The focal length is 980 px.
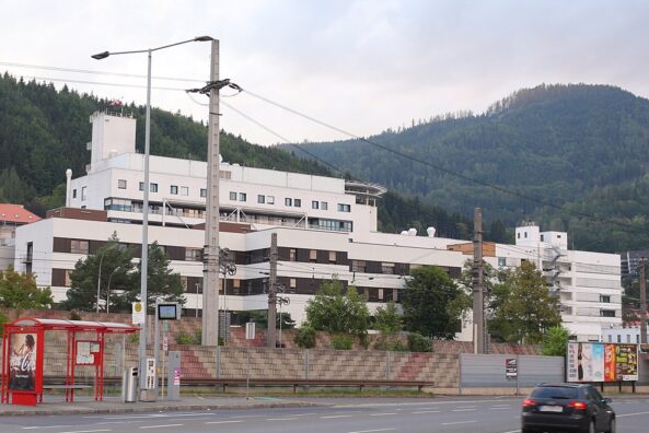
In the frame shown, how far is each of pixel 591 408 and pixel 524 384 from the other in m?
36.0

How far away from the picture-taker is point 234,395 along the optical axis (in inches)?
1672

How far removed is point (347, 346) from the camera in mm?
67592

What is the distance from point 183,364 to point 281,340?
32.5 m

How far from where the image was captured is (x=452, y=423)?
28.5 m

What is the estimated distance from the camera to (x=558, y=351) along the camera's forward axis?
69.1 m

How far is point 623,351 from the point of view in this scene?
2613 inches

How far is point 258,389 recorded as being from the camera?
44.8 meters

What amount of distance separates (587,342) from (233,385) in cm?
3023

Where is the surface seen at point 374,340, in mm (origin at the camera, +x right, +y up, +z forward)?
(3933, -9709, 76670)

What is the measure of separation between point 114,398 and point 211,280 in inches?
235

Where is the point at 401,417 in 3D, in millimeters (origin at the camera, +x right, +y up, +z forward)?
(2450, -6425, 31377)

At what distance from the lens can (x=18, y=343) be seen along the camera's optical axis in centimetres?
2953

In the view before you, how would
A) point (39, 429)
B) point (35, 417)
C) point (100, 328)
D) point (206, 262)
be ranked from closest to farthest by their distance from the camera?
point (39, 429)
point (35, 417)
point (100, 328)
point (206, 262)

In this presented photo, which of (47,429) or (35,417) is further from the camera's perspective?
(35,417)

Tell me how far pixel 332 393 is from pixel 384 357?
4.95 m

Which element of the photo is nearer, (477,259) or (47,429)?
(47,429)

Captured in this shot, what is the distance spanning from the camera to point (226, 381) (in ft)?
139

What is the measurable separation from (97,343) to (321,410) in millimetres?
8095

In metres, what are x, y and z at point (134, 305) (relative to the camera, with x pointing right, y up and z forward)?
(-6.37, -2.98, 32.74)

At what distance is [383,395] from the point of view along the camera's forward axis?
4988cm

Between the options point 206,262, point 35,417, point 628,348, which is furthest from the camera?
point 628,348

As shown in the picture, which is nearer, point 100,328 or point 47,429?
point 47,429
